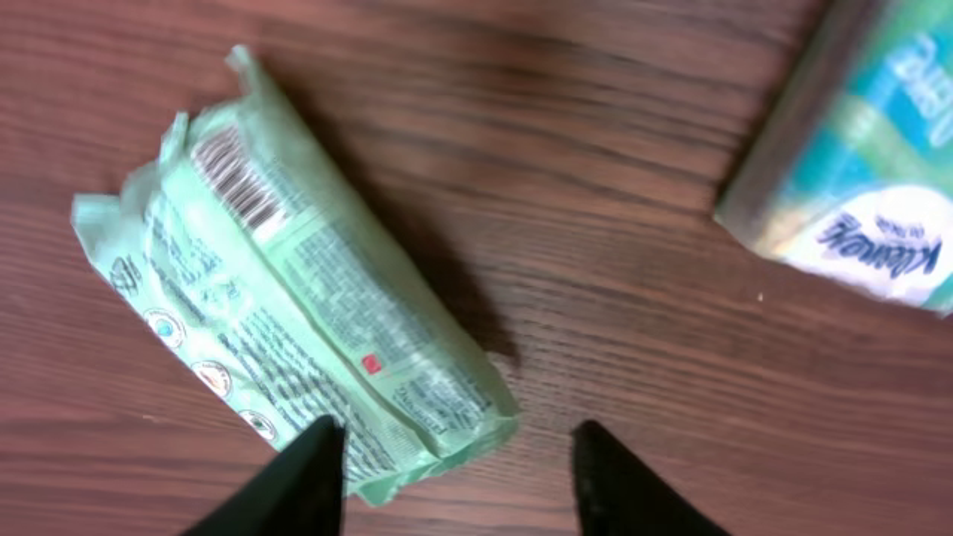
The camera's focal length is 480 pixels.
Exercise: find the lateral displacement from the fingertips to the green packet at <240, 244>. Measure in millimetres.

left 57 mm

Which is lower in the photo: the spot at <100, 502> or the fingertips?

the spot at <100, 502>

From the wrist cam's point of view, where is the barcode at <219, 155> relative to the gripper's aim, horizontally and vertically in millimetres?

left 61 mm / up 47 mm

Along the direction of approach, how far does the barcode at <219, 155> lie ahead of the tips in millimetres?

43 mm

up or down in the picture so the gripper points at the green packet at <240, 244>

up

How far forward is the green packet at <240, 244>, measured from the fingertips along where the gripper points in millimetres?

38 mm

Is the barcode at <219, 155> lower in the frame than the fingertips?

no

